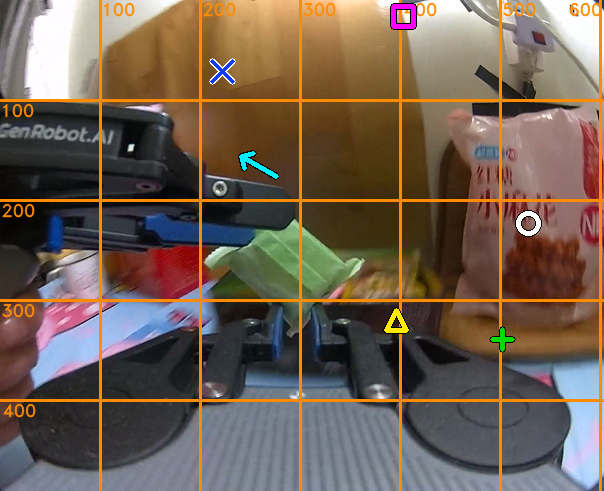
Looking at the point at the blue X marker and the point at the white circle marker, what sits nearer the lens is the point at the white circle marker.
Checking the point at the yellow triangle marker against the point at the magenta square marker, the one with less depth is the point at the yellow triangle marker.
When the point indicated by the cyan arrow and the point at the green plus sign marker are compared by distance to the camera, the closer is the point at the green plus sign marker.
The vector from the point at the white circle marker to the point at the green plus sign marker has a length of 11.9 centimetres.
